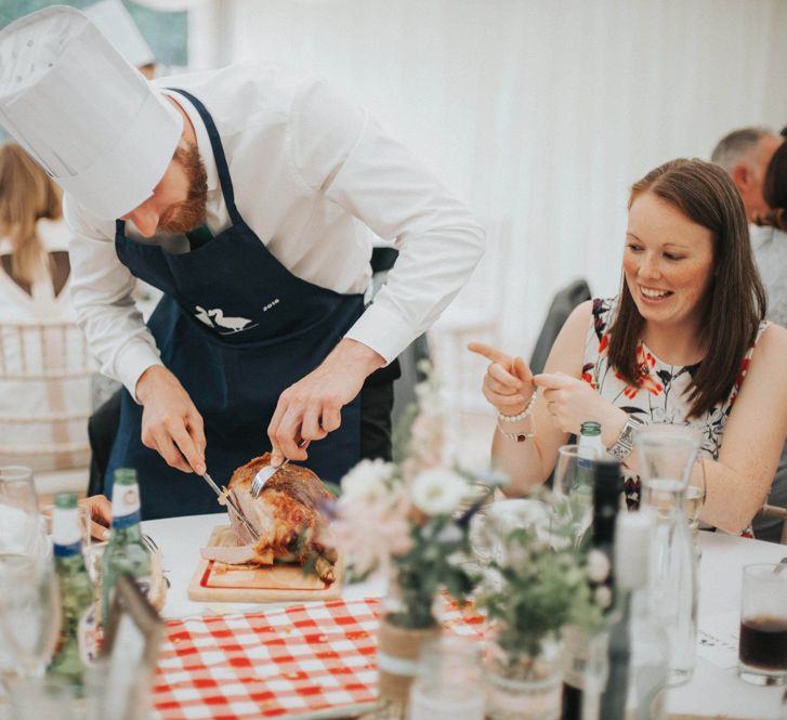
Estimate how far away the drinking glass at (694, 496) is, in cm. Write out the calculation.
Endpoints: (702, 453), (693, 538)
Physical size ≈ 12.4 cm
Size in pixels = sqrt((702 - 693)^2 + (538 - 453)^2) = 85 px
Focal length ≈ 970 px
Distance from the camera = focal length * physical size / size in pixels = 970 * 12.4 / 85 = 141.5 cm
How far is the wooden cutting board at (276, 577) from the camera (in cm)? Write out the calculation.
Endpoints: (192, 577), (342, 582)
Physical size ≈ 23.3 cm
Size in pixels = sqrt((342 - 192)^2 + (582 - 577)^2) = 150 px
Distance from the camera = focal length * physical size / size in pixels = 970 * 23.3 / 150 = 150.7 cm
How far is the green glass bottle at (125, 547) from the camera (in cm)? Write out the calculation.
Endpoints: (114, 472), (108, 615)
Physical size ≈ 17.4 cm
Size in pixels = sqrt((114 - 108)^2 + (615 - 472)^2) = 143 px
Distance from the camera = focal length * physical size / size in pixels = 970 * 17.4 / 143 = 118.0 cm
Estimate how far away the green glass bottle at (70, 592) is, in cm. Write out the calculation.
Endpoints: (74, 494), (71, 688)
Physical size ≈ 21.1 cm
Size in pixels = sqrt((74 - 71)^2 + (688 - 494)^2) = 194 px
Distance from the camera = focal length * physical size / size in pixels = 970 * 21.1 / 194 = 105.5 cm
